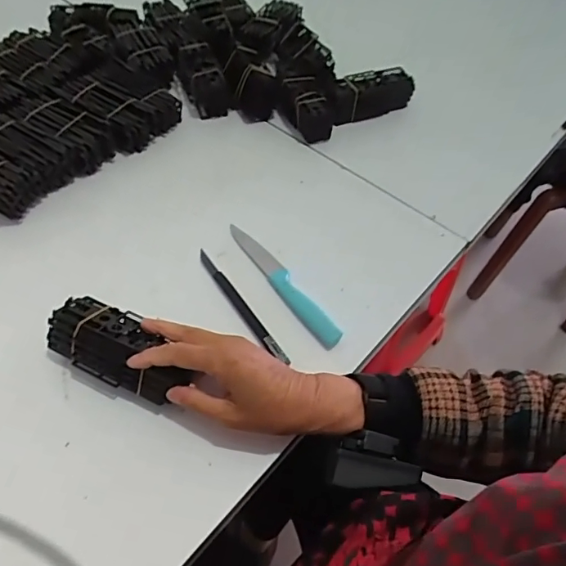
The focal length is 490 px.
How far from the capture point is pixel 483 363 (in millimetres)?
1505

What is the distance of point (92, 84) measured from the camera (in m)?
0.630

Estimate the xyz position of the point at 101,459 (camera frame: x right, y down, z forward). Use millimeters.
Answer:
(-190, 185, 514)

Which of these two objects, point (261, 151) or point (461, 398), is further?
point (261, 151)

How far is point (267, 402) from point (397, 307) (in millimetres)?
535

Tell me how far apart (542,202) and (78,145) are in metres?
1.089

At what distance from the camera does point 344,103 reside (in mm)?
677

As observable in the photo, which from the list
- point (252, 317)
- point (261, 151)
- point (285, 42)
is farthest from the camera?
point (285, 42)

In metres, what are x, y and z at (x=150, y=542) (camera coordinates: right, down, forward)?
(-0.139, 0.271, 0.512)

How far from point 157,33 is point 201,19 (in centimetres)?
6.9

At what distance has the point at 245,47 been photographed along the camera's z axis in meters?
0.694

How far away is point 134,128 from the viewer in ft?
1.989

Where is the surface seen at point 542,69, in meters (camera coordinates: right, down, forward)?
(0.515, -0.423, 0.976)

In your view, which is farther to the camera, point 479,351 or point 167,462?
point 479,351

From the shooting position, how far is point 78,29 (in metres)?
0.705

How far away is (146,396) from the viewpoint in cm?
41.6

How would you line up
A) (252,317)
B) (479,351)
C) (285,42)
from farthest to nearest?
(479,351), (285,42), (252,317)

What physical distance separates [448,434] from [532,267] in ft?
4.275

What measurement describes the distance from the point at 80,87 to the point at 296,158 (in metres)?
0.288

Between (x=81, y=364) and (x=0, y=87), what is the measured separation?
16.32 inches

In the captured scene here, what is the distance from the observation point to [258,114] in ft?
2.258

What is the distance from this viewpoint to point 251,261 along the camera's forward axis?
528 millimetres
